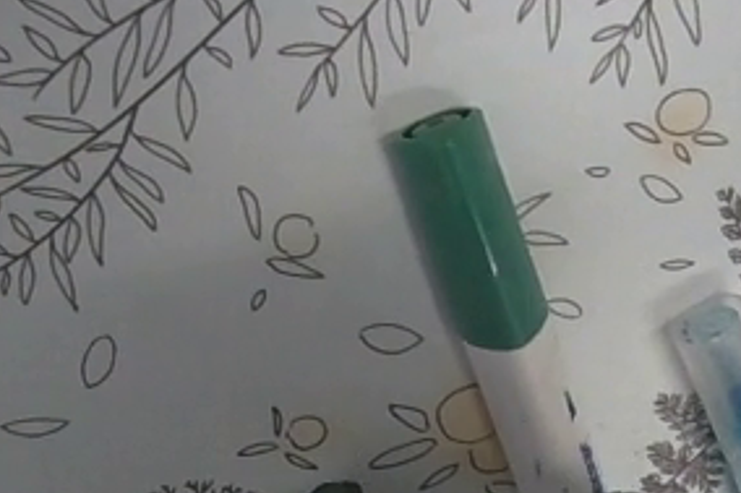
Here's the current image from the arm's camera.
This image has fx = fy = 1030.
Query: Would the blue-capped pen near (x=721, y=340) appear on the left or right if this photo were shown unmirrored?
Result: right
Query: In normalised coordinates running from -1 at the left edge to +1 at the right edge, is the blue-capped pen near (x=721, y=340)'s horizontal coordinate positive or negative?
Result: positive
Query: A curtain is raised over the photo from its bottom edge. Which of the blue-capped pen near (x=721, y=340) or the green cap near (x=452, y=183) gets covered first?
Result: the blue-capped pen
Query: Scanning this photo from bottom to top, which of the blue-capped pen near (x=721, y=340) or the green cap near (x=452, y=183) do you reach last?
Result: the green cap
